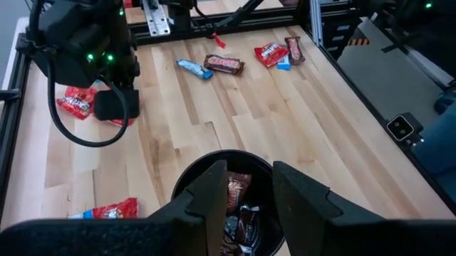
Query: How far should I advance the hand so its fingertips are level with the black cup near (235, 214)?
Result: 211mm
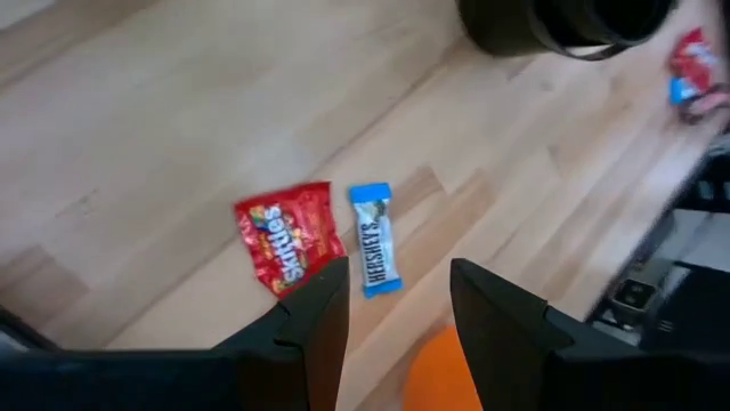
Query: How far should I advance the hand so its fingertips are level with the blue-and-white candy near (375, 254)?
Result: 176mm
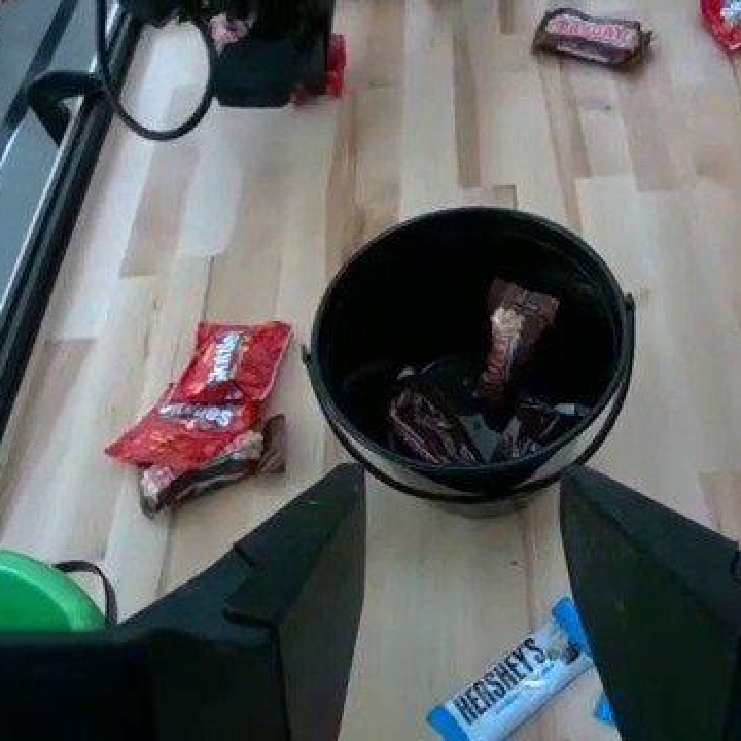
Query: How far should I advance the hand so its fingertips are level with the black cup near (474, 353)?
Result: 294mm
